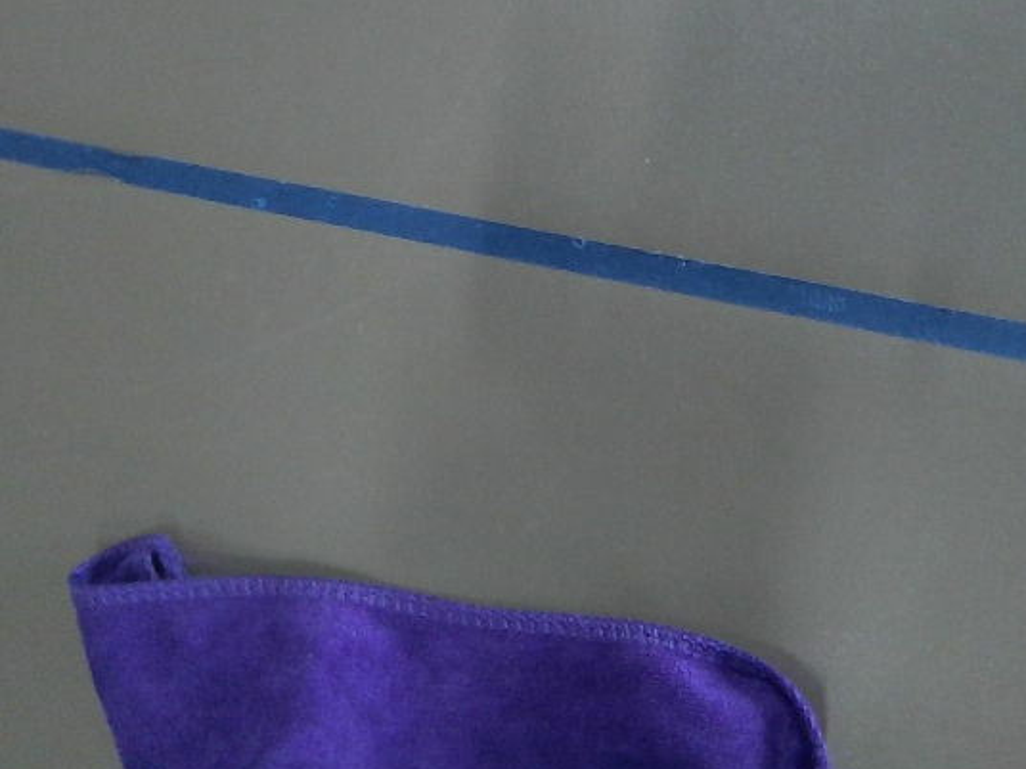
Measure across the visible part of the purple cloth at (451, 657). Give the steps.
True size ≈ 19.8 cm
Endpoints: (89, 657), (753, 657)
Size in pixels = 753 − 89 = 664 px
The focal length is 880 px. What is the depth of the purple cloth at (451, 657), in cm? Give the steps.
Distance = focal length × true size / size in pixels = 880 × 19.8 / 664 = 26.2 cm
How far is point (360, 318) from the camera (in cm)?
26.3
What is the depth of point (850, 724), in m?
0.25
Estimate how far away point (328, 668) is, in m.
0.26
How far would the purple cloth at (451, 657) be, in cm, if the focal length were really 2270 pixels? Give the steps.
Distance = focal length × true size / size in pixels = 2270 × 19.8 / 664 = 67.7 cm
